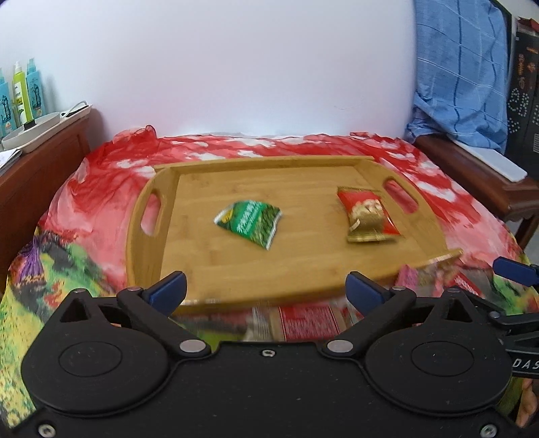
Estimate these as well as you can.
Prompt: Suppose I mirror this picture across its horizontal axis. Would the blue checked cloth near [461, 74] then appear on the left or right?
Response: right

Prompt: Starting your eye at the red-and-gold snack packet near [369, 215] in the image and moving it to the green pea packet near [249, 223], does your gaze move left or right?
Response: left

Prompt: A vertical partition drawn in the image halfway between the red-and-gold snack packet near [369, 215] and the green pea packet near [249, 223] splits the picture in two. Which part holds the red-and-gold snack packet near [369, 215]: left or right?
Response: right

